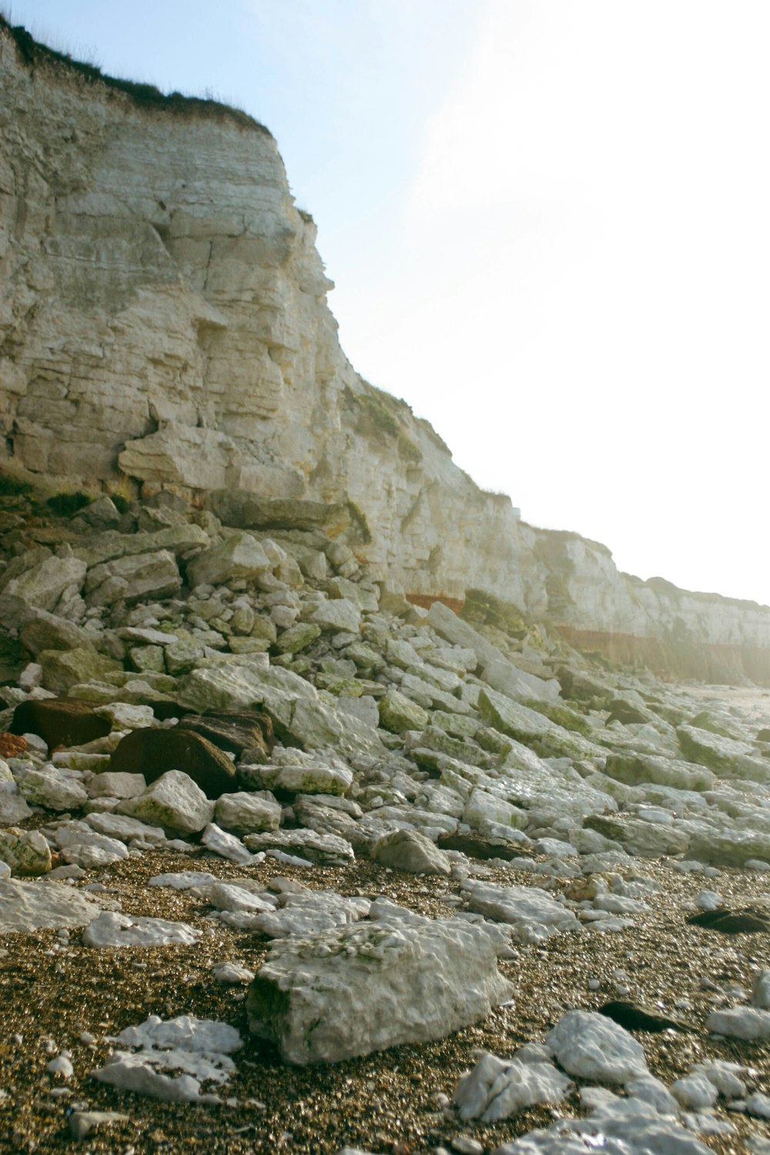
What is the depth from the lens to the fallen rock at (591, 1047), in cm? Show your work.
Edge pixels: (545, 1039), (645, 1061)
Real span parallel to the image plane ~ 31.5 cm
Apparent span = sqrt((645 - 545)**2 + (1061 - 1039)**2) = 102 px
Focal length ~ 740 px
Depth = focal length * real span / apparent span = 740 * 31.5 / 102 = 228.5 cm
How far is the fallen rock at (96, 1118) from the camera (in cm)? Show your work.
Edge pixels: (73, 1138), (128, 1115)
Real span parallel to the image plane ~ 13.9 cm
Apparent span = sqrt((128 - 73)**2 + (1138 - 1115)**2) = 60 px
Depth = focal length * real span / apparent span = 740 * 13.9 / 60 = 171.4 cm
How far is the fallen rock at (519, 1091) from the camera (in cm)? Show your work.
Edge pixels: (457, 1084), (564, 1099)
Real span parallel to the image plane ~ 29.2 cm
Apparent span = sqrt((564 - 457)**2 + (1099 - 1084)**2) = 108 px
Depth = focal length * real span / apparent span = 740 * 29.2 / 108 = 200.1 cm
